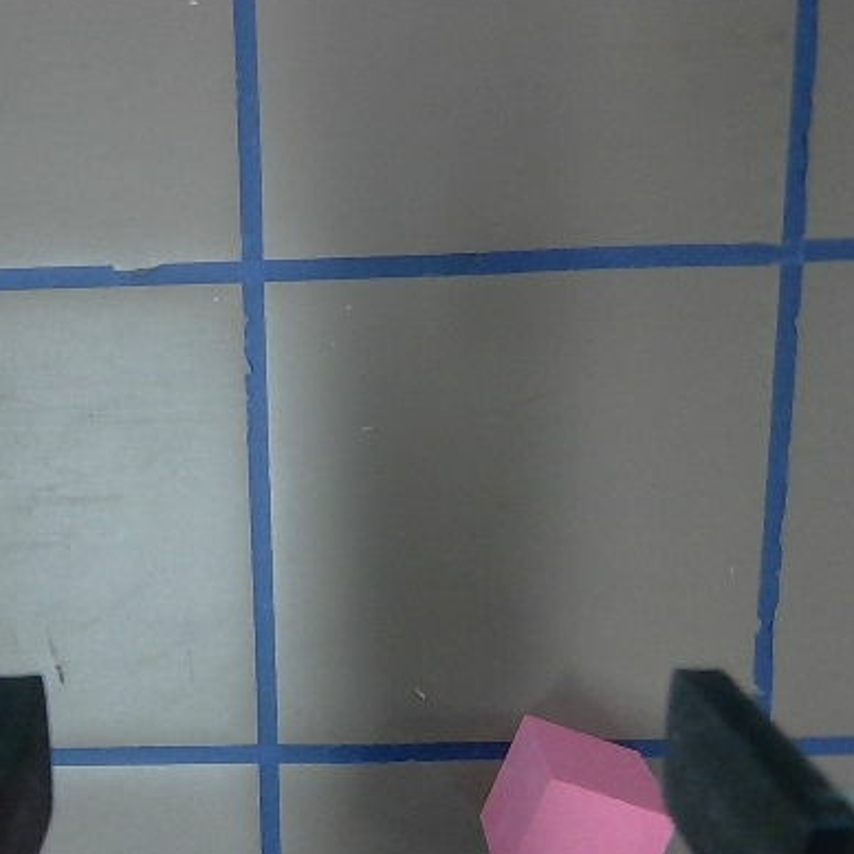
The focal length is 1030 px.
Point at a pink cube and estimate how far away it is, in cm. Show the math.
Location: (579, 828)
Edge pixels: (490, 795), (663, 853)
Span in the image = √((663 - 490)² + (853 - 795)²) = 182 px
Physical span ≈ 8.4 cm
Depth = focal length · physical span / span in the image = 1030 · 8.4 / 182 = 47.5 cm
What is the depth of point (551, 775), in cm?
44.7
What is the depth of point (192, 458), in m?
0.484
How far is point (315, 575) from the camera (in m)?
0.493
